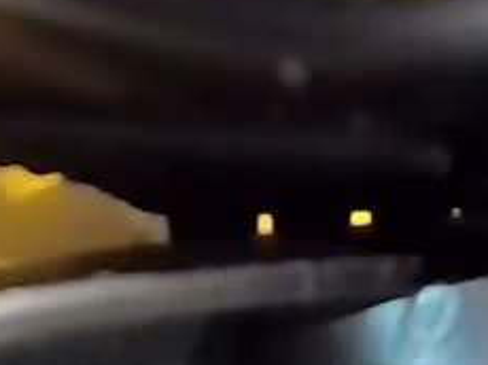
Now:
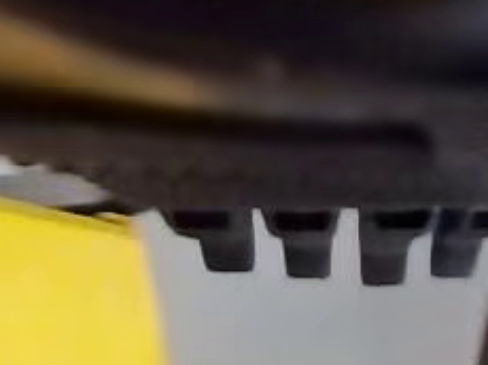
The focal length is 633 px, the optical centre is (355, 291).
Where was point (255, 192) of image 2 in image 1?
on the gripper
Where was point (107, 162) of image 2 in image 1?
on the gripper
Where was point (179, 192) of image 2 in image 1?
on the gripper
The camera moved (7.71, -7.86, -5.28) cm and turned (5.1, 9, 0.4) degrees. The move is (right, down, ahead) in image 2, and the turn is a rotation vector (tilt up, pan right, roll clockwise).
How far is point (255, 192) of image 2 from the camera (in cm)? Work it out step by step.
In image 1: it moves with the camera, so can't triangulate
Depth by eye ≈ 7.5 cm
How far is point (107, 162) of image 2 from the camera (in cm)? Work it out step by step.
In image 1: it moves with the camera, so can't triangulate
Depth by eye ≈ 6.5 cm
